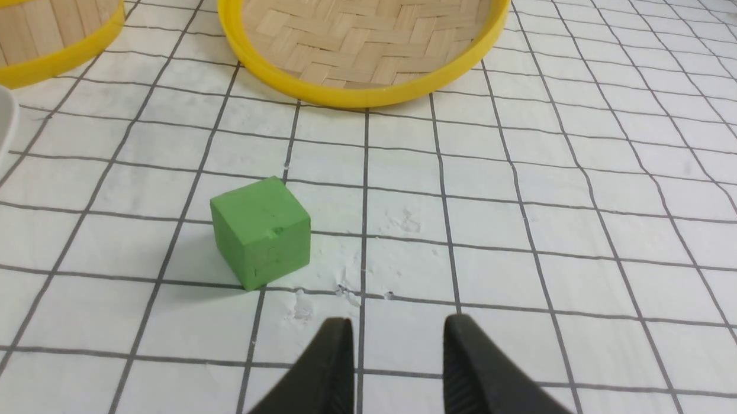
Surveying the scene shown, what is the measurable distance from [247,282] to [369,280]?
0.060 m

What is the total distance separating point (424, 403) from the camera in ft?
0.734

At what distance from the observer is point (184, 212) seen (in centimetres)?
28.7

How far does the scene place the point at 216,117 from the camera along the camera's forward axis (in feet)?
1.151

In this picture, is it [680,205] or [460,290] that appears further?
[680,205]

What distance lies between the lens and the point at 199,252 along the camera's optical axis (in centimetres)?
26.9

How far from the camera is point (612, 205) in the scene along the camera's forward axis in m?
0.333

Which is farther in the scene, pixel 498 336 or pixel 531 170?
pixel 531 170

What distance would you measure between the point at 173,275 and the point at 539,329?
0.178 meters

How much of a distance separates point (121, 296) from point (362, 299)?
0.361ft

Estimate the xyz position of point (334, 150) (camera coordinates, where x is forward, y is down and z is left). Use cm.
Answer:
(34.2, -3.6, 2.1)

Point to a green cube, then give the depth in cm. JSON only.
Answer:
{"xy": [260, 232], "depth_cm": 23.6}

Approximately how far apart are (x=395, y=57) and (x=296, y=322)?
231 mm

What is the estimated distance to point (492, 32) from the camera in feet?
1.239

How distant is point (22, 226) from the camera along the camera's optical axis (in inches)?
10.56

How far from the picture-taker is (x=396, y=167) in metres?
0.336

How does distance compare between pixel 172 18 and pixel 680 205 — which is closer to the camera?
pixel 680 205

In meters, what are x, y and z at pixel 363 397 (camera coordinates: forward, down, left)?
(0.223, 0.080, 0.002)
